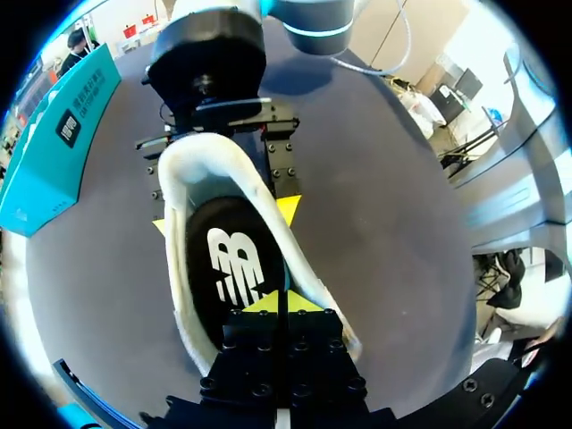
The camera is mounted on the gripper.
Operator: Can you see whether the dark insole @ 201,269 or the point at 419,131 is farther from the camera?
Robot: The point at 419,131
